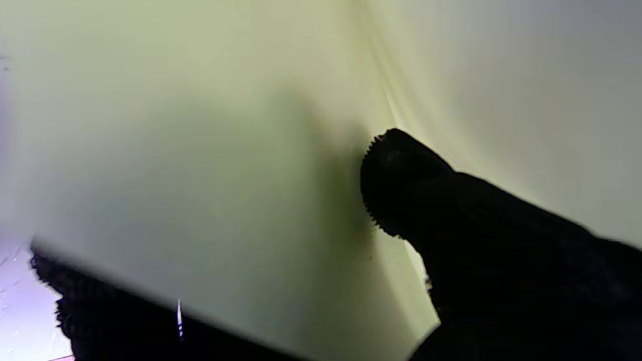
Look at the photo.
<question>In this picture, how far from the camera is the spot at pixel (61, 174)?</question>
<answer>110 millimetres</answer>
<question>How far is the spot at pixel (75, 168) from where the picture was taken?</question>
<answer>109 millimetres</answer>
<question>How far back from the lens is the spot at pixel (20, 237)?</question>
<answer>118 millimetres</answer>
